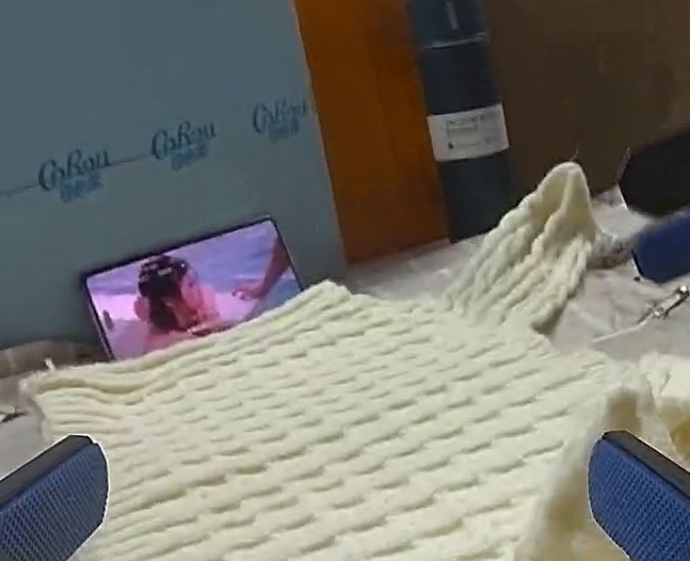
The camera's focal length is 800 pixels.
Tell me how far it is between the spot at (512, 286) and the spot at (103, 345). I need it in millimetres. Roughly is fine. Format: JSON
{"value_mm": 269}
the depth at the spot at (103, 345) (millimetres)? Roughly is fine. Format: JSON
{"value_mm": 517}
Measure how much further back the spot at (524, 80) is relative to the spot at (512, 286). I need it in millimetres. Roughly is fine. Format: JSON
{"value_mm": 271}
